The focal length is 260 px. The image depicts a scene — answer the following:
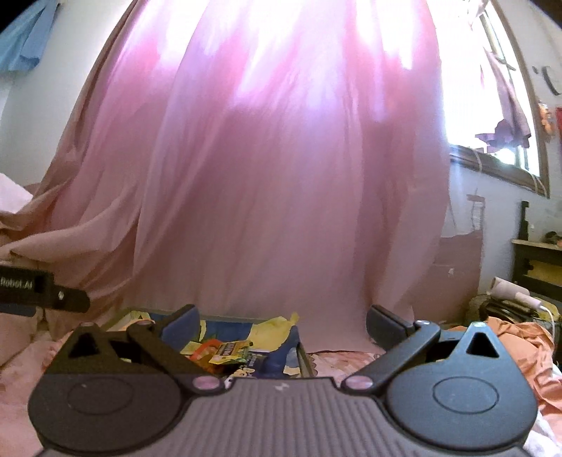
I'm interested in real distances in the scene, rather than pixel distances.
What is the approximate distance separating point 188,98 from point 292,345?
1.727 feet

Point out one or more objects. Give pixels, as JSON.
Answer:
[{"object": "bright window", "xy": [485, 88]}, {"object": "dark shelf", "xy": [537, 260]}]

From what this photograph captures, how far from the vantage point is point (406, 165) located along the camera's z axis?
586 millimetres

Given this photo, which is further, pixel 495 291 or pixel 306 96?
pixel 495 291

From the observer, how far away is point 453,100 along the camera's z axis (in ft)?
2.21

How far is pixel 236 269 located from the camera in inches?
21.81

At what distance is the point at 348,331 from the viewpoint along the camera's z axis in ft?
2.01

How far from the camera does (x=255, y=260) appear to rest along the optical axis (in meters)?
0.55

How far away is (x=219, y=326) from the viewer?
50.3 cm

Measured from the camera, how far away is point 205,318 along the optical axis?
0.52m

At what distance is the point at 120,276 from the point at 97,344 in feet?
1.62

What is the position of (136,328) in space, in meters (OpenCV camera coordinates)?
(-0.052, 0.030, 0.079)

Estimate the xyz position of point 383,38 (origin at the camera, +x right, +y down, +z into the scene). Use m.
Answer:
(0.333, -0.680, 0.612)

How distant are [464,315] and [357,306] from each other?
43.9cm

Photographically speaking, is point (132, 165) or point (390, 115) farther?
point (390, 115)

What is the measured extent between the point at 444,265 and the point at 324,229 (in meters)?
0.43

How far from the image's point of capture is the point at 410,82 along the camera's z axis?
56.0 centimetres

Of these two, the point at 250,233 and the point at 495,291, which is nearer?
the point at 250,233
